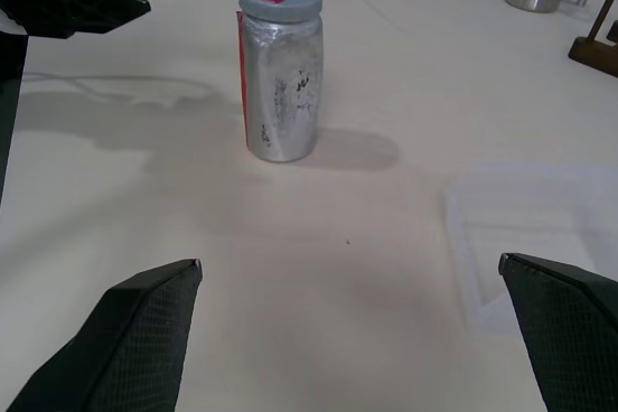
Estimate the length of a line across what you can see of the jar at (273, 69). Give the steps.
Physical size: about 5.1 cm
Opposite edges: (241, 69), (322, 69)
Apparent size = 322 - 241 = 81 px
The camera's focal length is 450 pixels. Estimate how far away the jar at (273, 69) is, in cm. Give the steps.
Depth = focal length * physical size / apparent size = 450 * 5.1 / 81 = 28.3 cm
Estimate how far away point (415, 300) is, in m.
0.237
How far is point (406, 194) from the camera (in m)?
0.299
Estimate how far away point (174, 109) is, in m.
0.351
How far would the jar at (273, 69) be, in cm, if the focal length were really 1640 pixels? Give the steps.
Depth = focal length * physical size / apparent size = 1640 * 5.1 / 81 = 103.3 cm
